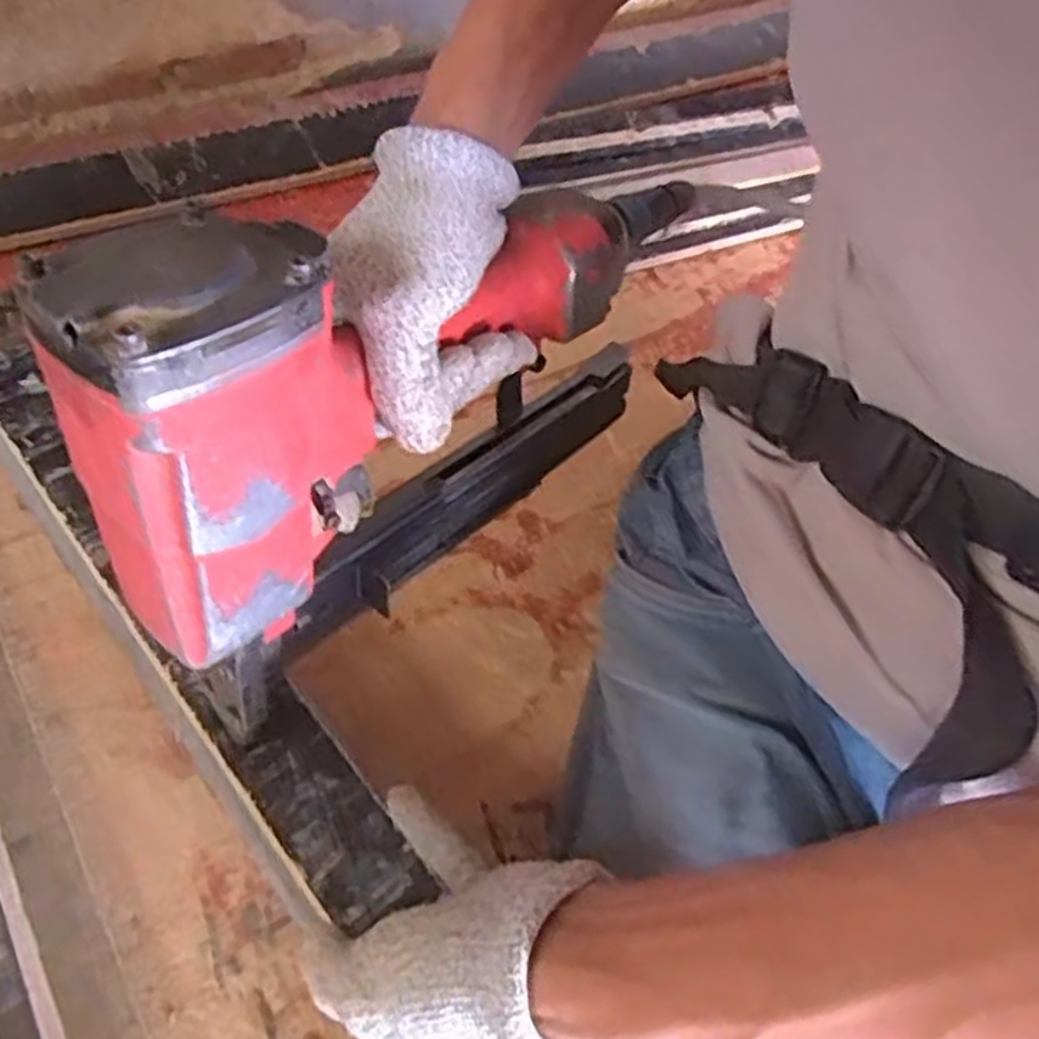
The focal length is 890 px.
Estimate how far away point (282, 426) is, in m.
0.34
